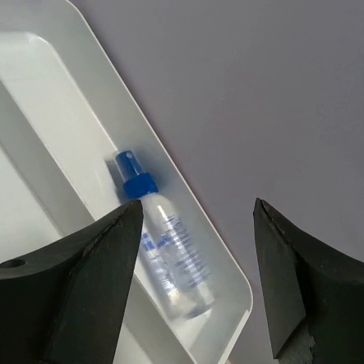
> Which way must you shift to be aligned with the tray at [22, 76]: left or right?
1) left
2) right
1) left
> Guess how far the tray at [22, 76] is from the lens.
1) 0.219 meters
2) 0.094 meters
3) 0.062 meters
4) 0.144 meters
1) 0.219 meters
